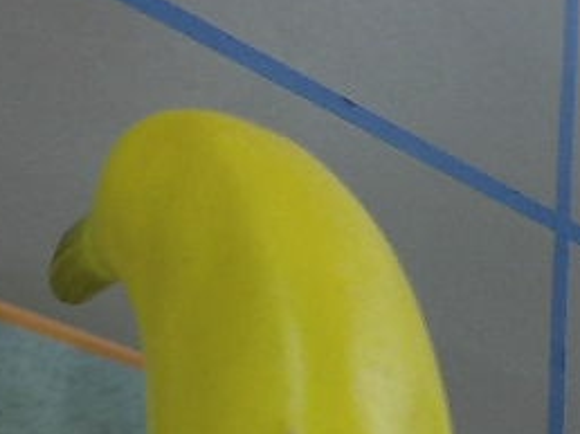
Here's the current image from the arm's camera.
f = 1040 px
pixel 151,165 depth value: 15 cm
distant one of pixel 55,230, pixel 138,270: pixel 55,230
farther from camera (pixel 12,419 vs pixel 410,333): pixel 12,419
